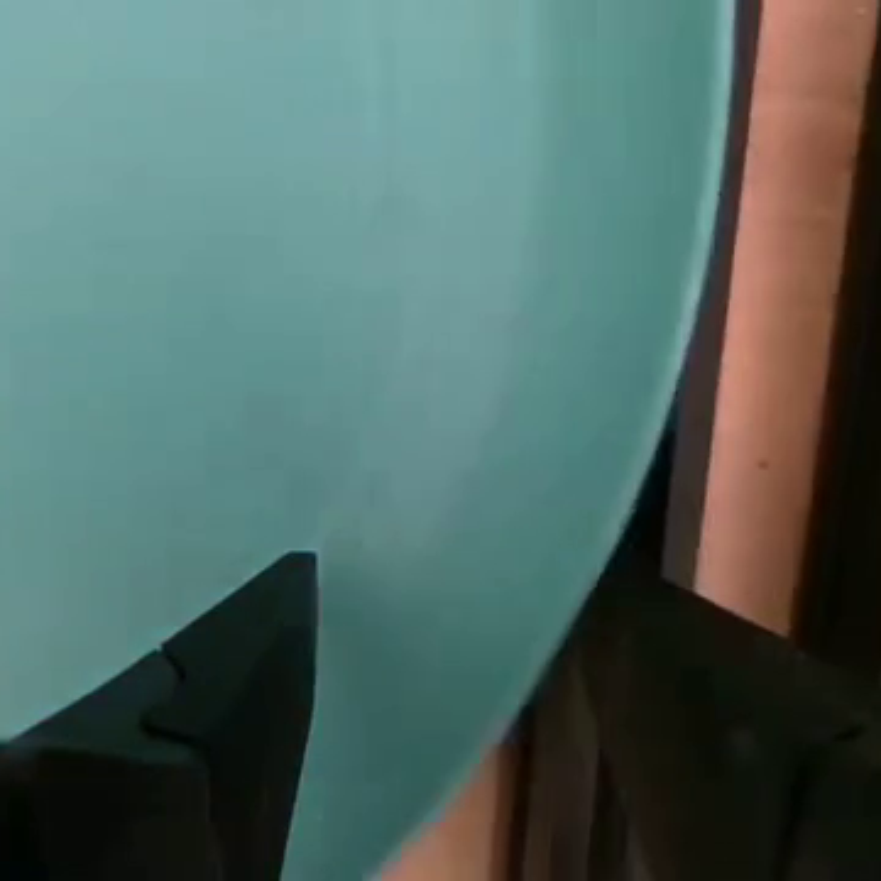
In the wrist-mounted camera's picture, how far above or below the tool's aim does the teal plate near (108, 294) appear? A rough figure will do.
up by 4 cm
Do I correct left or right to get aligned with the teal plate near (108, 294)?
left
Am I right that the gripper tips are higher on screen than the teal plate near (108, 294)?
no
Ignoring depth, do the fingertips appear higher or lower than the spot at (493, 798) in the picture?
higher
